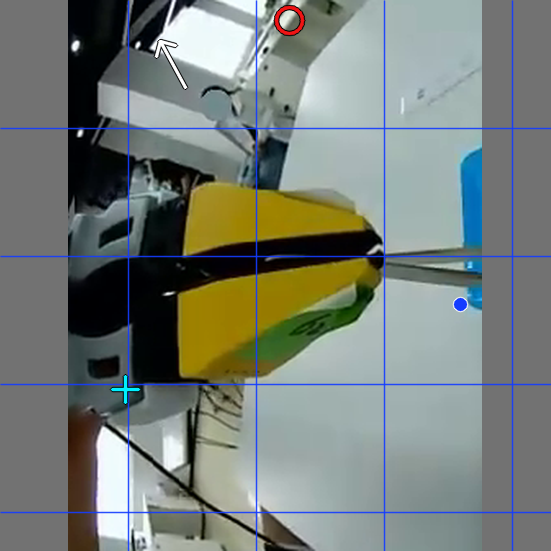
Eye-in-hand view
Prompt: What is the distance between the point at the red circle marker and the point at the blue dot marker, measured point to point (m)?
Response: 3.0 m

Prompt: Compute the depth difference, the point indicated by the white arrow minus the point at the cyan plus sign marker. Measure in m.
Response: 4.1 m

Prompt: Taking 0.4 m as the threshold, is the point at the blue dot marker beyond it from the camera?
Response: no

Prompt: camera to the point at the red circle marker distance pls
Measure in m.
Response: 2.3 m

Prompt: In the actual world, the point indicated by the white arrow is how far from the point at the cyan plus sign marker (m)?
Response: 5.7 m

